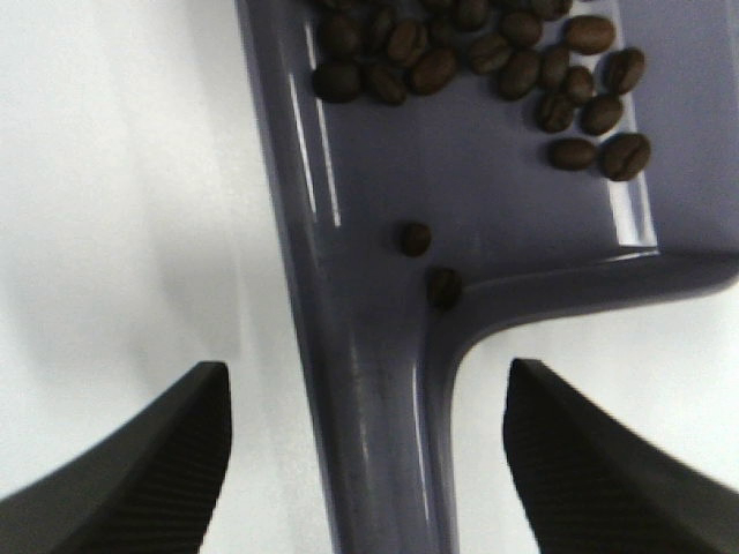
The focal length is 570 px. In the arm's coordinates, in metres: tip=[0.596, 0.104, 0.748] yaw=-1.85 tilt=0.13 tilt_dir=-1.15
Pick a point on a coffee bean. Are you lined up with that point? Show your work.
Coffee bean: pixel (627, 152)
Where the gripper would land: (358, 360)
Offset right in the image ≈ 0.060 m
Offset up in the image ≈ 0.051 m
Image right, in the arm's axes = (cos(yaw), sin(yaw)) = (cos(-1.85), sin(-1.85)) = (-0.276, -0.961)
Image up, in the arm's axes = (-sin(yaw), cos(yaw)) = (0.961, -0.276)
Move = offset right · image right + offset up · image up = 0.060 · (-0.276, -0.961) + 0.051 · (0.961, -0.276) = (0.032, -0.072) m
Target = tip + move = (0.596, 0.104) + (0.032, -0.072) = (0.628, 0.032) m
Distance to move = √(0.032² + (-0.072)²) = 0.079 m
Lined up (within 0.02 m)? 0.079 ≥ 0.02, so no
